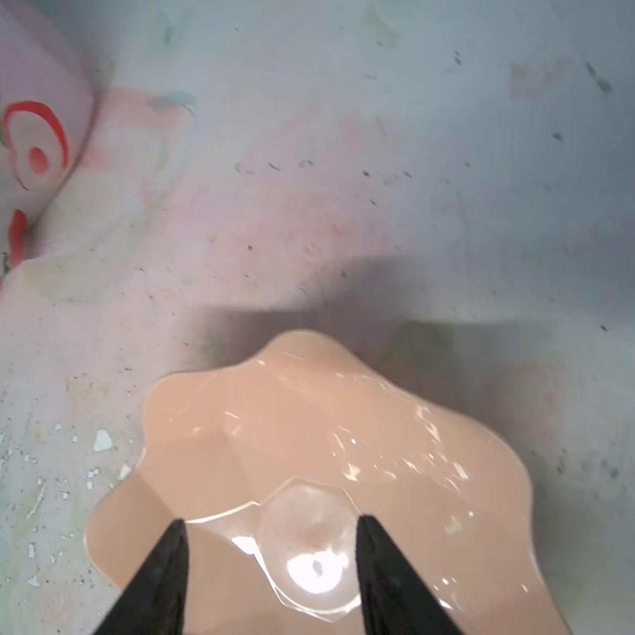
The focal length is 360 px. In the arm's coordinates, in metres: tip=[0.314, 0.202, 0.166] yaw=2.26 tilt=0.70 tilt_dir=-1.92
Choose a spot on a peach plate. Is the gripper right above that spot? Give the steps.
Peach plate: at (301, 418)
Where the gripper would land: (349, 448)
Error right in the image ≈ -0.027 m
Error up in the image ≈ 0.016 m
Image right, in the arm's axes = (cos(yaw), sin(yaw)) = (cos(2.26), sin(2.26)) = (-0.636, 0.772)
Image up, in the arm's axes = (-sin(yaw), cos(yaw)) = (-0.772, -0.636)
Move = error right × image right + error up × image up = -0.027 × (-0.636, 0.772) + 0.016 × (-0.772, -0.636) = (0.005, -0.031) m
Goal = tip + move = (0.314, 0.202) + (0.005, -0.031) = (0.319, 0.171) m
Length of the move = √(0.005² + (-0.031)²) = 0.031 m
Lined up (within 0.02 m)? 0.031 ≥ 0.02, so no
